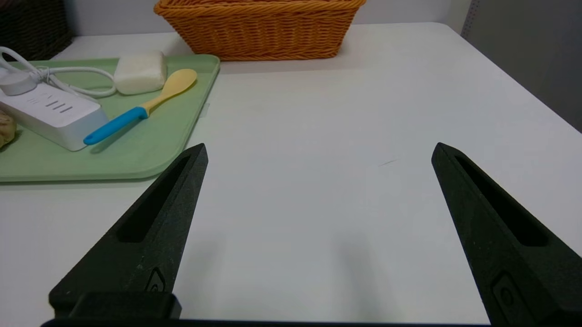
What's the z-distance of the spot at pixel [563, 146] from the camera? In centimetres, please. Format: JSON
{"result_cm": 28.2}
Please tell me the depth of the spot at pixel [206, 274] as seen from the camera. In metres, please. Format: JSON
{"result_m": 0.197}
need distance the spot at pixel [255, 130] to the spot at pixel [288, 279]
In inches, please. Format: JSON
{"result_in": 6.7}
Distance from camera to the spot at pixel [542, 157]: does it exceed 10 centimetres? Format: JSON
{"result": true}
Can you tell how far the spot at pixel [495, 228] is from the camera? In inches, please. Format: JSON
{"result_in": 3.0}
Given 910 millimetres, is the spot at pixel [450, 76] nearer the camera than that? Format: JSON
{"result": true}
